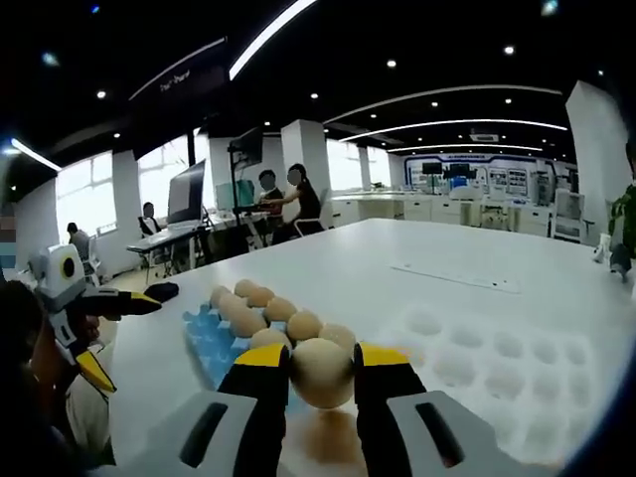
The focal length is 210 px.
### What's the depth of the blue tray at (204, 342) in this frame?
0.7ft

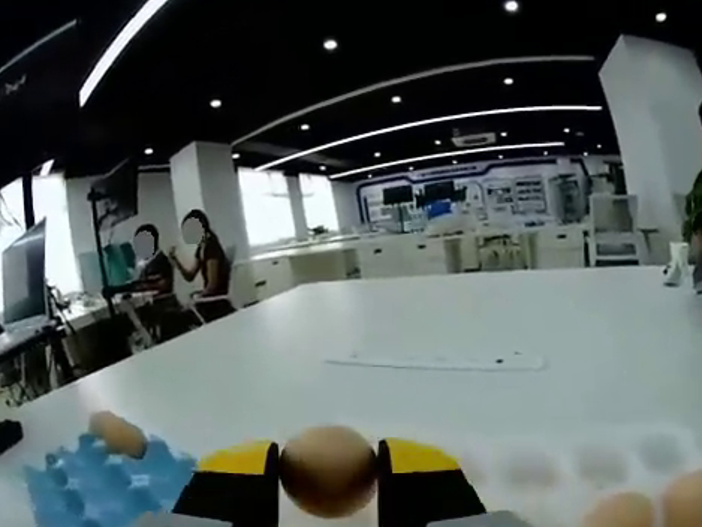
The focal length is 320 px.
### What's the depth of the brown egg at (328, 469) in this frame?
0.3ft

